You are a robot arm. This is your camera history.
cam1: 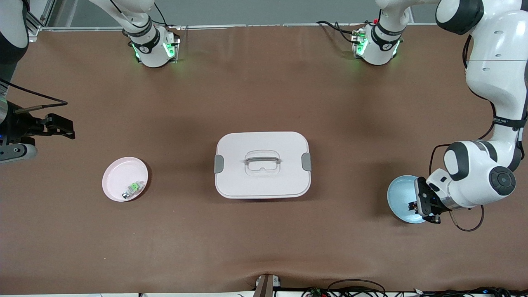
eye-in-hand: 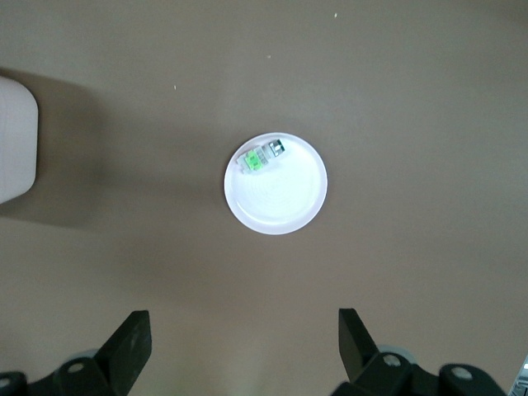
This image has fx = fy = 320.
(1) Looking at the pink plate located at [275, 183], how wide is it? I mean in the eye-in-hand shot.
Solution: About 0.188 meters, judging by the image.
